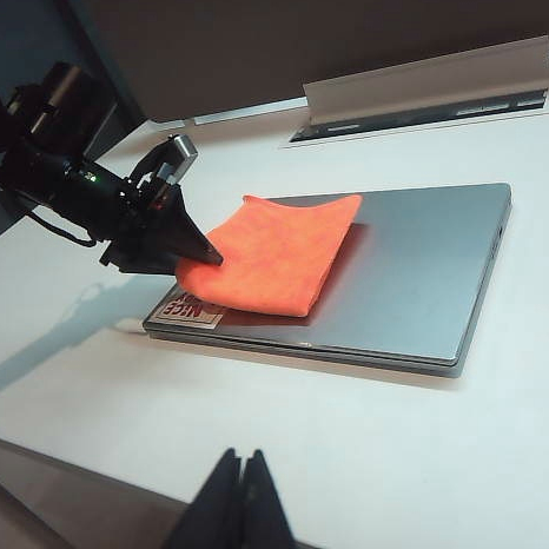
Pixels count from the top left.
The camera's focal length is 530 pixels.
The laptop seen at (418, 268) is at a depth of 46.9cm.
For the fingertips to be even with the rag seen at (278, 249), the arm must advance 40.5cm.
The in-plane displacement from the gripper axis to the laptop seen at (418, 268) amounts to 11.0cm right and 16.6cm down.
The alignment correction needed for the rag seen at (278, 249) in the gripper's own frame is 1.7cm left and 18.7cm down.
